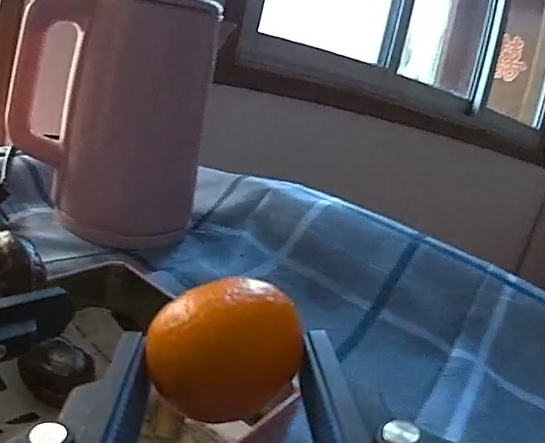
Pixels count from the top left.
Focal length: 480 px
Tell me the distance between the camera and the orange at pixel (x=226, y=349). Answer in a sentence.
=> From the lens, the orange at pixel (x=226, y=349) is about 9.9 cm away.
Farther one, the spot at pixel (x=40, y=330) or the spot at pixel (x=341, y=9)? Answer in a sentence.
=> Out of the spot at pixel (x=40, y=330) and the spot at pixel (x=341, y=9), the one further from the camera is the spot at pixel (x=341, y=9).
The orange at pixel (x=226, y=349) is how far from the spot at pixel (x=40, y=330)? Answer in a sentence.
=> The orange at pixel (x=226, y=349) lies at a distance from the spot at pixel (x=40, y=330) of about 7.4 cm.
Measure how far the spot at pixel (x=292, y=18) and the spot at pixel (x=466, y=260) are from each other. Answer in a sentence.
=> A straight line from the spot at pixel (x=292, y=18) to the spot at pixel (x=466, y=260) would be 106.6 cm long.
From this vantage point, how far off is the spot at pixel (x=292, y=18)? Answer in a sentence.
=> From the viewpoint of this photo, the spot at pixel (x=292, y=18) is 128.1 cm away.
